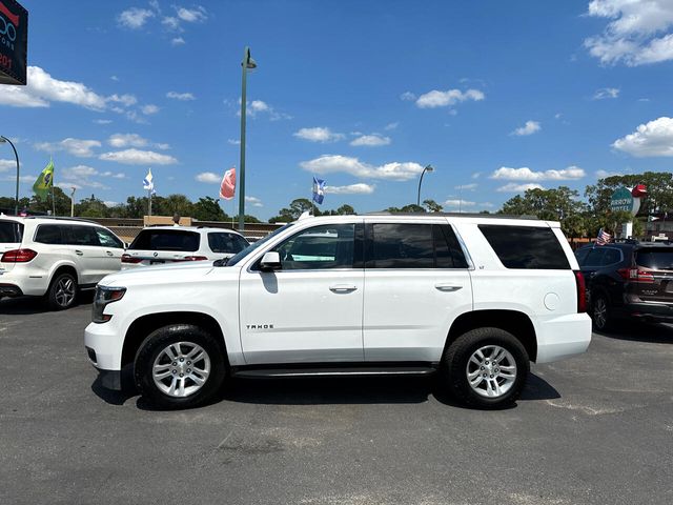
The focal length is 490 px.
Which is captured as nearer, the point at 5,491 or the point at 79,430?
the point at 5,491

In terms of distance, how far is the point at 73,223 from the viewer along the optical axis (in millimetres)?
10562

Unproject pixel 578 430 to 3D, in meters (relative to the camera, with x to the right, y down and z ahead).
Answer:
(2.17, 1.60, 4.39)

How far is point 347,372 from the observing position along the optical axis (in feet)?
15.5

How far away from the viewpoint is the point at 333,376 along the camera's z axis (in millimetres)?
4727

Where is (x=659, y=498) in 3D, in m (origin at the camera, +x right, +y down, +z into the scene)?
(2.15, 1.63, 3.26)

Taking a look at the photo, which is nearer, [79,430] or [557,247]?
[79,430]

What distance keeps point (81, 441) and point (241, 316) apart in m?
1.64

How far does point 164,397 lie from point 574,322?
4114 millimetres

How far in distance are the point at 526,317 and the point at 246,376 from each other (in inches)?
112

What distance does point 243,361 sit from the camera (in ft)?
15.4

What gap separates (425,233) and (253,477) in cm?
280

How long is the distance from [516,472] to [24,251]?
30.6 feet

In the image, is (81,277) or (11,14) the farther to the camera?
(11,14)

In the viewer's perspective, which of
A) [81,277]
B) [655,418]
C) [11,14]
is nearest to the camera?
[655,418]

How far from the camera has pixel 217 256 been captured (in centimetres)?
978

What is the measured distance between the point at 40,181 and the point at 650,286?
39805 millimetres

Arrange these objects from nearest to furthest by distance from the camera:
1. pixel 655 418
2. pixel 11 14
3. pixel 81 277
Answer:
pixel 655 418 < pixel 81 277 < pixel 11 14

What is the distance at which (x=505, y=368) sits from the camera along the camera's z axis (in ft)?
16.0

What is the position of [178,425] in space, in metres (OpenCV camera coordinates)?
(-1.40, 1.54, 4.35)

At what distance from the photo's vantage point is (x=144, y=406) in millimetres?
4785

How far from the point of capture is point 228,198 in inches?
953

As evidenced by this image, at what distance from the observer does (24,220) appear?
31.1ft
